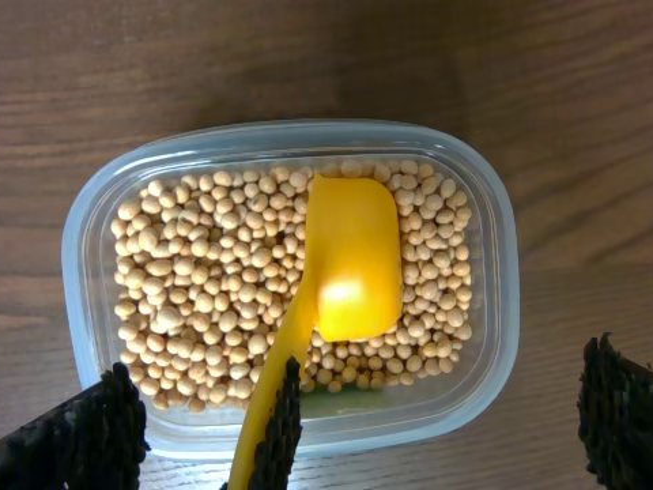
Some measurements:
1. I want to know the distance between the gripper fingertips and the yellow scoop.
about 58mm
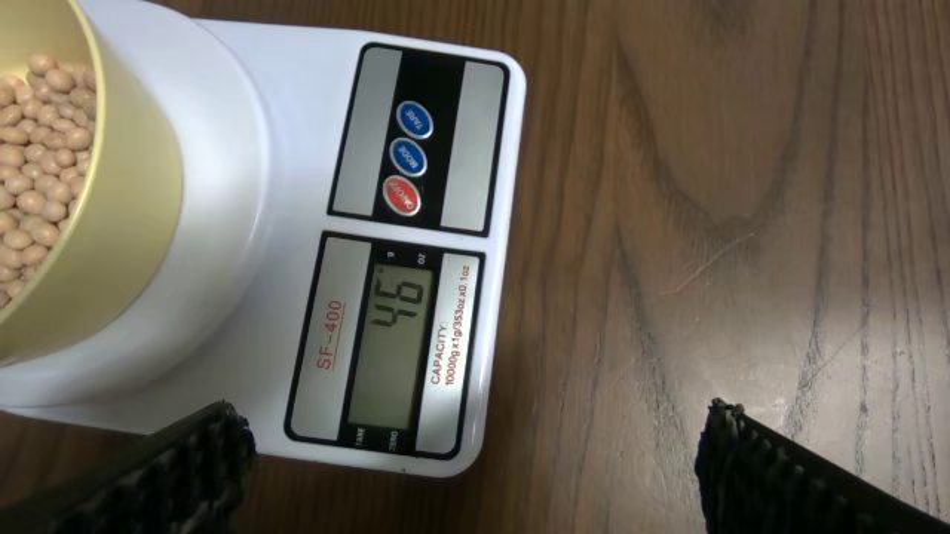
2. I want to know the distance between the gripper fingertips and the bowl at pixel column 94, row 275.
about 98mm
